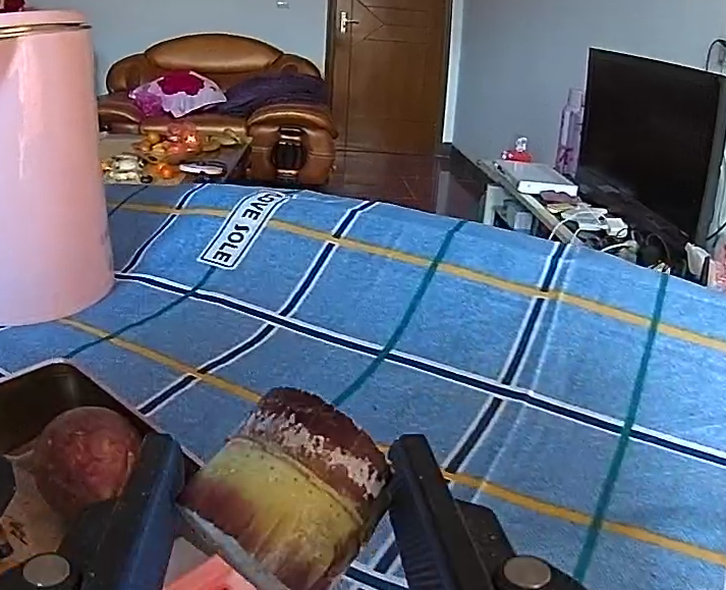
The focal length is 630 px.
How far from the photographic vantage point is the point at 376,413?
0.341 meters

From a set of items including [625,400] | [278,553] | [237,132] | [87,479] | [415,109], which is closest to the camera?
[278,553]

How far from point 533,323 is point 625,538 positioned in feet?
0.524

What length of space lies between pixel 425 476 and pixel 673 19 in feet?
6.895

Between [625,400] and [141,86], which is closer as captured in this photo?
[625,400]

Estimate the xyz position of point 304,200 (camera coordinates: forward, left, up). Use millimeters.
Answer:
(493, 46, 75)

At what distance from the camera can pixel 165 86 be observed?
332.9 centimetres

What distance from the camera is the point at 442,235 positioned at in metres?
0.444

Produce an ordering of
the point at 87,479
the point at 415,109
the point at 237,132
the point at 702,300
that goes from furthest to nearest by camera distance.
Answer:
the point at 415,109 > the point at 237,132 > the point at 702,300 > the point at 87,479

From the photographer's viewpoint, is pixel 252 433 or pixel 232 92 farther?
pixel 232 92

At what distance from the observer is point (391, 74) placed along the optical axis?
427.9 centimetres

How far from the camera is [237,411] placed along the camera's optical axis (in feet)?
1.075

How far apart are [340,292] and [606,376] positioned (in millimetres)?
185

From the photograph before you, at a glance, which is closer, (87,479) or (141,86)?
(87,479)

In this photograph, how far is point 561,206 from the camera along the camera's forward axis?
6.382 feet

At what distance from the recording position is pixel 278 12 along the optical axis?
12.896ft

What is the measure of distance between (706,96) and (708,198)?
0.254 m

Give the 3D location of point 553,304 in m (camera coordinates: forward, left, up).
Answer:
(0.394, -0.124, -0.006)

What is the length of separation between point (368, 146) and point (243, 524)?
14.819 feet

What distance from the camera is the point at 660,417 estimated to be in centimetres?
33.4

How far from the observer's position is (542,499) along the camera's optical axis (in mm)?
285

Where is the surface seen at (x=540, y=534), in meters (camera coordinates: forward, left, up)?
(0.263, -0.083, -0.108)

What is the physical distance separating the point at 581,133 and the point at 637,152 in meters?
0.397
